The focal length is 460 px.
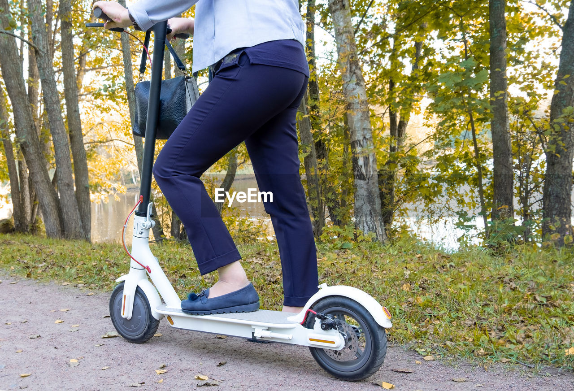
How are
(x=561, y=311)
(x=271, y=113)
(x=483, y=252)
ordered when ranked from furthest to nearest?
(x=483, y=252) > (x=561, y=311) > (x=271, y=113)

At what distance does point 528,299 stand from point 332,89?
4.39 metres

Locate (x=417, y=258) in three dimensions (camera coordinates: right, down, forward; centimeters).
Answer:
(116, 56, 411)

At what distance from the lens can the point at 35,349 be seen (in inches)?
93.2

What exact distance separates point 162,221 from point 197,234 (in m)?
9.69

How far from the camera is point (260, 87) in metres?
1.89

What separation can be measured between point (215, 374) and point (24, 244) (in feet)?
21.8

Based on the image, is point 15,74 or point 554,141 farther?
point 15,74

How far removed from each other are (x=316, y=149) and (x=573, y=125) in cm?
414

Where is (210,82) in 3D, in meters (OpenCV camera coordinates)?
(-0.33, -0.49, 2.02)

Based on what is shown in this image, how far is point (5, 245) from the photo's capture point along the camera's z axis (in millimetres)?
7086

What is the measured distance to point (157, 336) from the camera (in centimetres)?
255

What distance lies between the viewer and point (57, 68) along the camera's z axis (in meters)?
15.8

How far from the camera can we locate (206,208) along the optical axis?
208cm

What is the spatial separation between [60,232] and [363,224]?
22.8 feet

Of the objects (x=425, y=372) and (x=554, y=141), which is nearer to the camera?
(x=425, y=372)

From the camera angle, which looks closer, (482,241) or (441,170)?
(482,241)

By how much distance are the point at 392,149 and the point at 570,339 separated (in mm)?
8539

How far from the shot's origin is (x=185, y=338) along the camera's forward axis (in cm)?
253

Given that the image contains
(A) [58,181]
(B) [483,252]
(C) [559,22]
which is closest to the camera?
(B) [483,252]

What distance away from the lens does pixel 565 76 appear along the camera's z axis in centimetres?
609

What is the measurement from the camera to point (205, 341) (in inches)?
97.7

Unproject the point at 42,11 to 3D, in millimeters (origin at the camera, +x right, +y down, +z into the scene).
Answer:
(-4516, -3398, 8516)
